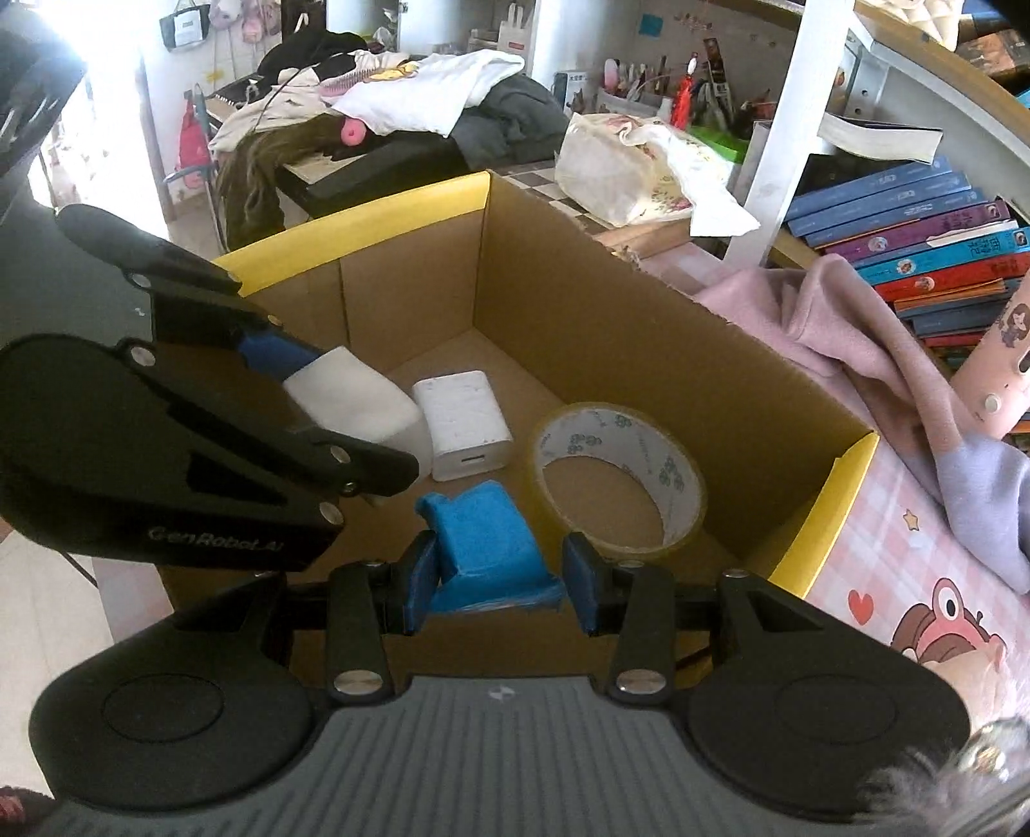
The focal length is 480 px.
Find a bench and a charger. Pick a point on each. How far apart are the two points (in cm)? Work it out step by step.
Bench: at (902, 548), depth ≈ 24.6 cm
Charger: at (461, 419), depth ≈ 24.4 cm
Gap in the image plane ≈ 32.3 cm
Depth gap = 24.6 - 24.4 = 0.2 cm
Straight-line distance = √(gap in the image plane² + depth gap²) = √(32.3² + 0.2²) = 32.3 cm
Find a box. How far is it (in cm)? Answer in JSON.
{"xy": [644, 290], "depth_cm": 20.4}
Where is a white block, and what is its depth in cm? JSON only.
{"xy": [351, 403], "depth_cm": 16.1}
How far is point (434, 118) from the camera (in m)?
0.469
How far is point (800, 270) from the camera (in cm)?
38.6
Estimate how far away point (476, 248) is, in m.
0.274
